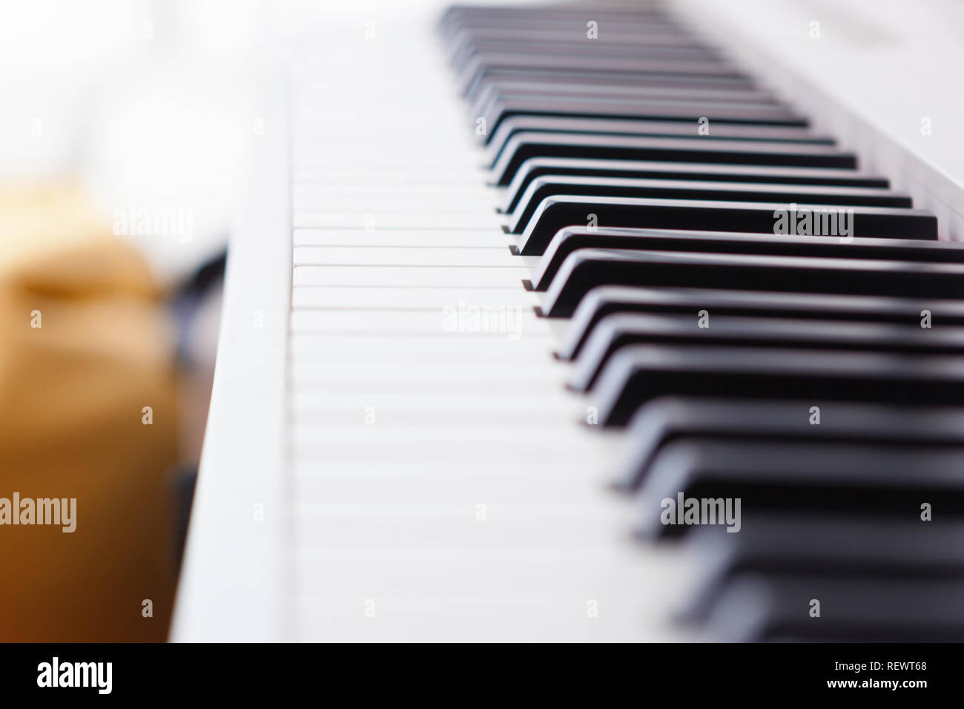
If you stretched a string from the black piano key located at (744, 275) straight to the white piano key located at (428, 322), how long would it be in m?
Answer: Somewhere around 0.062 m.
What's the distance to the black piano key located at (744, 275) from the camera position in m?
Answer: Somewhere near 0.306 m.
